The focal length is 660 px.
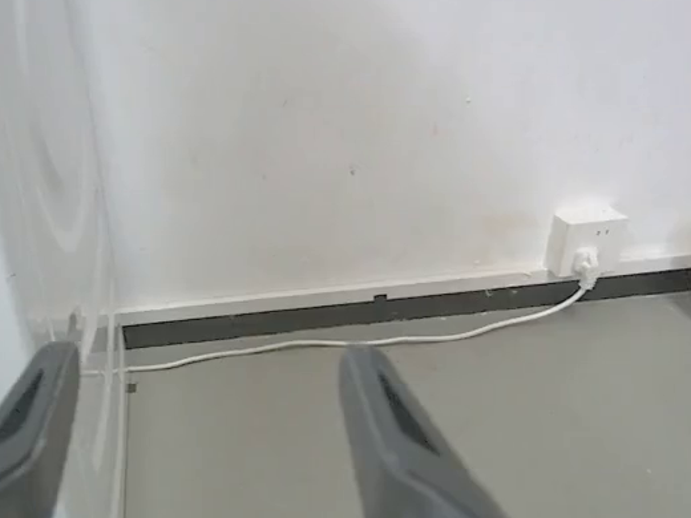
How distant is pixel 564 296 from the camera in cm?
109.7

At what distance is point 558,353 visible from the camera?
1.003m

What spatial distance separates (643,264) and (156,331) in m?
0.752

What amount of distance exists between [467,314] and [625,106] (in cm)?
35.0

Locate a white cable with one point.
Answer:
(307, 344)

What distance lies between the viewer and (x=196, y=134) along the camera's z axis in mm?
849

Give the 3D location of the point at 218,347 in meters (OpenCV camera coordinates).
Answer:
(-0.192, 0.134, 0.978)

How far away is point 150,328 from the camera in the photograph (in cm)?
94.8

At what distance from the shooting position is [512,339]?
1035 millimetres

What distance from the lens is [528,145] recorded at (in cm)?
98.3

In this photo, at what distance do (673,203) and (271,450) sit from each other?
0.706 m

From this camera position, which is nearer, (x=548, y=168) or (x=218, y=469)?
(x=218, y=469)

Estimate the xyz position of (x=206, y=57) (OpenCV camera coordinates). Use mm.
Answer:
(-172, -251, 814)

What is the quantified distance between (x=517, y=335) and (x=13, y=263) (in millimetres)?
849

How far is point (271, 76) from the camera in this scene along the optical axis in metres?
0.845

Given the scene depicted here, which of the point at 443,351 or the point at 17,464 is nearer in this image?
the point at 17,464

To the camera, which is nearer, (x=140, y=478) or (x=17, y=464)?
(x=17, y=464)

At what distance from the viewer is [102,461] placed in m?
0.549
